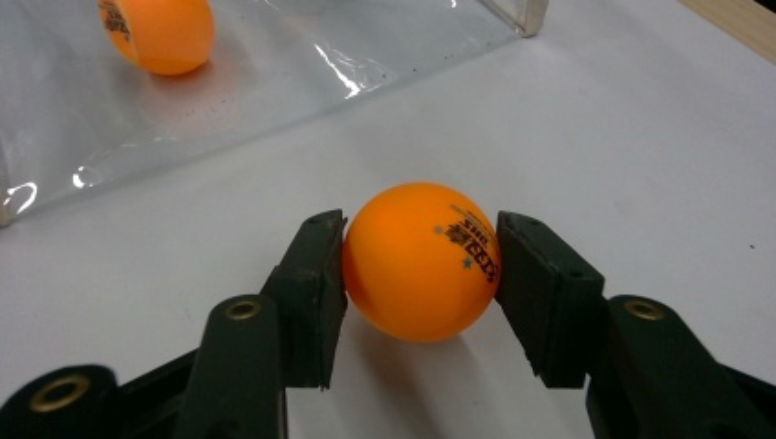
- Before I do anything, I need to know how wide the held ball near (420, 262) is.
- About 3 centimetres.
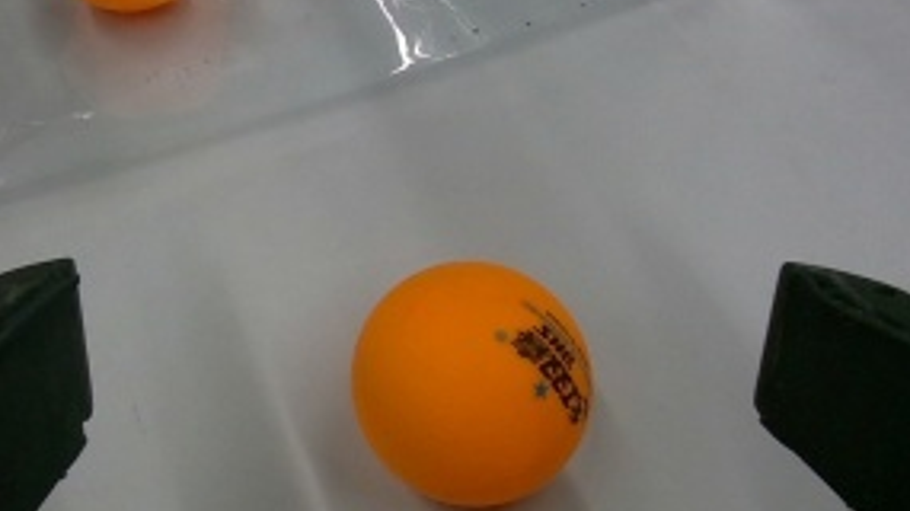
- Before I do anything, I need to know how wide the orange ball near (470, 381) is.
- About 4 centimetres.
